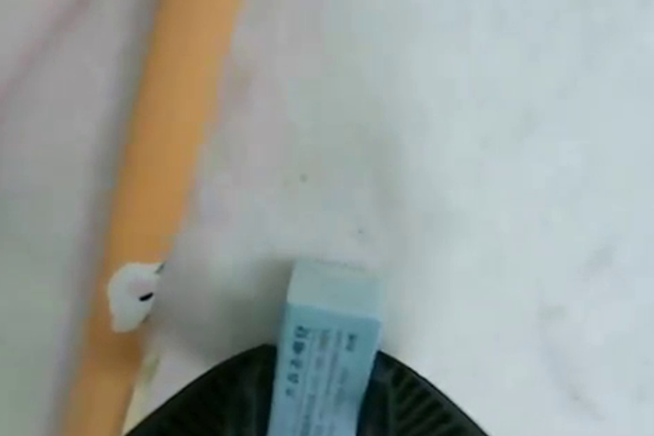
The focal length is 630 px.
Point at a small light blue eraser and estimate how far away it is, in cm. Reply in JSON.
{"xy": [329, 341], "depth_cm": 11.9}
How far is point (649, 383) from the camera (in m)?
0.146
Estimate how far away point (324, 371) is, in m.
0.123
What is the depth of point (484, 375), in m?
0.147
